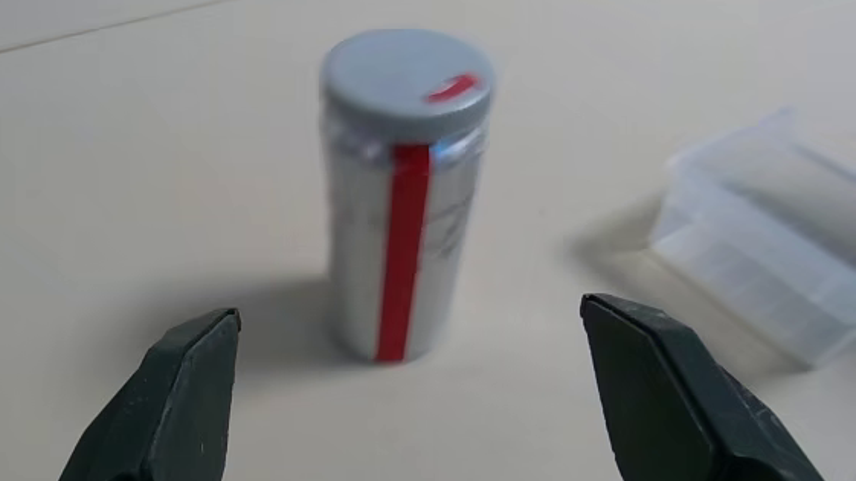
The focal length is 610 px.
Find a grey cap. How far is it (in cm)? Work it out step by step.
Pixel: (409, 84)
Endpoints: (321, 85), (493, 85)
Size in the image = 493 - 321 = 172 px
Real size ≈ 4.6 cm
Depth = focal length × real size / size in the image = 610 × 4.6 / 172 = 16.3 cm
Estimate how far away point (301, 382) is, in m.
0.23
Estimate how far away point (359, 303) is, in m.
0.21
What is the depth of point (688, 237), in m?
0.28
